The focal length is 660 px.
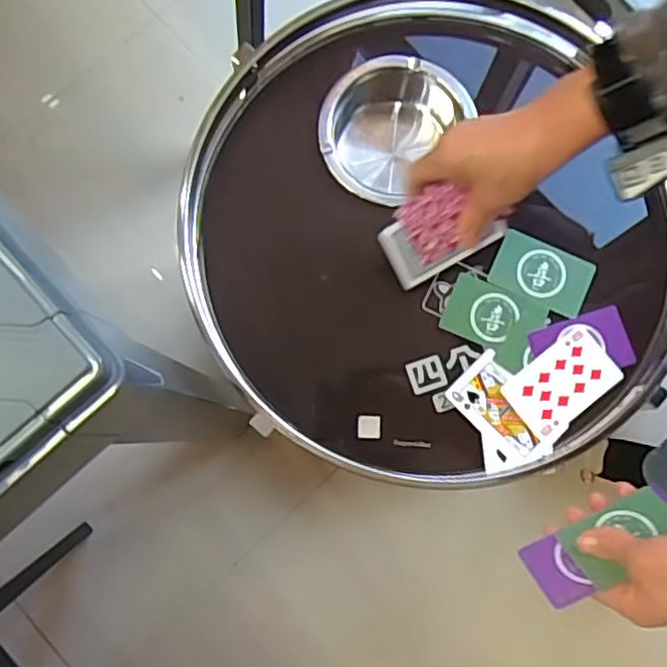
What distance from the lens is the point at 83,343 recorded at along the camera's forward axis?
0.319m

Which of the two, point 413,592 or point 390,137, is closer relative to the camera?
point 390,137

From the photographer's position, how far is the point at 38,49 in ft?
3.918

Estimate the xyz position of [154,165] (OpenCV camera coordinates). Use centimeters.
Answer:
(-32.7, -30.7, 120.2)

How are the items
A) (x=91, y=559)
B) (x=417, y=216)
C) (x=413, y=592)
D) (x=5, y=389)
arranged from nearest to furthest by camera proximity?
(x=5, y=389) < (x=417, y=216) < (x=91, y=559) < (x=413, y=592)

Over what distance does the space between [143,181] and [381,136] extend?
0.637 m

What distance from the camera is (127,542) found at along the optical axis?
1069 mm

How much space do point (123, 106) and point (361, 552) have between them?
91.4 centimetres

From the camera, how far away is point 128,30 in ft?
4.023

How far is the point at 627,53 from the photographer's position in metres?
0.409

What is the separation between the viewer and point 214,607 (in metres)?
1.104

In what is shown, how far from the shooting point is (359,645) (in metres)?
1.127

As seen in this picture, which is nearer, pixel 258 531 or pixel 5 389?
pixel 5 389

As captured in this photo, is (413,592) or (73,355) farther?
(413,592)

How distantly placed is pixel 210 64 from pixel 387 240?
86.2 cm

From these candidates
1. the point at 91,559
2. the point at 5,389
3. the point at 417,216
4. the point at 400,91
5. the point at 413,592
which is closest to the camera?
the point at 5,389

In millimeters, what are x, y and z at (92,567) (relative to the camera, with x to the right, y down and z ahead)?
(-383, 371, 1048)

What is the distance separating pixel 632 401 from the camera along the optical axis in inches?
22.00

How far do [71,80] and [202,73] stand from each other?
236 mm

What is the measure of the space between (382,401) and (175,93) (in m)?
0.686

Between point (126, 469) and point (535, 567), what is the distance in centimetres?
75.0

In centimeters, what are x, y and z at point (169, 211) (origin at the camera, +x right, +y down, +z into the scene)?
(-29.5, -21.9, 118.5)

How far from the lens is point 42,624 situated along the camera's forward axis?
1.010 m
